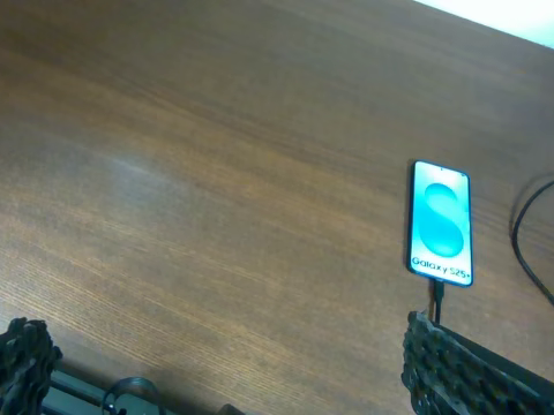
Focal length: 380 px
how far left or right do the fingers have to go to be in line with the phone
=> 24.8 centimetres to the right
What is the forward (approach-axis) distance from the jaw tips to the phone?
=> 31.1 centimetres
